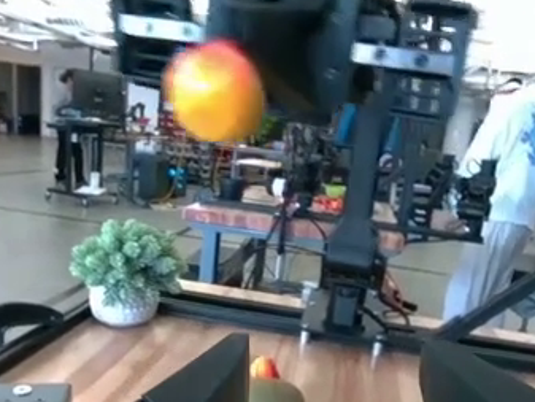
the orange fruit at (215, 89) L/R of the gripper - Left
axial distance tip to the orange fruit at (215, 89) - 9 cm
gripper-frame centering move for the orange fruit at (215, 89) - Left by 4 cm / up by 6 cm
